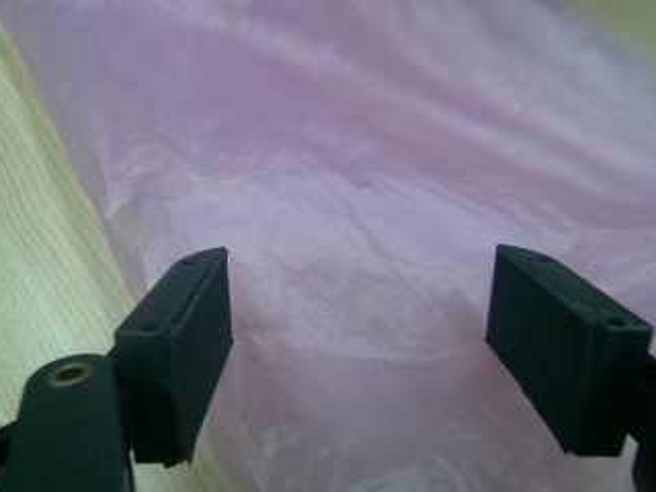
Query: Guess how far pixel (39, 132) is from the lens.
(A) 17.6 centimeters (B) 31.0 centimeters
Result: A
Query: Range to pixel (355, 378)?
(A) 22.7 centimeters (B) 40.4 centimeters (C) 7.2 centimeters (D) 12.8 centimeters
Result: D
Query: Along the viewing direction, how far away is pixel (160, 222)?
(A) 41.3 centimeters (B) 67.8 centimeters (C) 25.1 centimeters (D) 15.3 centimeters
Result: D
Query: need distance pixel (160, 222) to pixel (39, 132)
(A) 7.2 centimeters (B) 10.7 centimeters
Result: A
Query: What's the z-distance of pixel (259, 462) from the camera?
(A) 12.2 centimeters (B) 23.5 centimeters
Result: A
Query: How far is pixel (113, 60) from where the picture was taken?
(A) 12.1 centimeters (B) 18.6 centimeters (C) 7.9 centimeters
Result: B
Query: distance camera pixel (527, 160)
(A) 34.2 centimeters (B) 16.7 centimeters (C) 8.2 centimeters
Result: B
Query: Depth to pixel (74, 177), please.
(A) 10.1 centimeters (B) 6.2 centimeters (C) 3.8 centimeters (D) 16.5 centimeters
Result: D
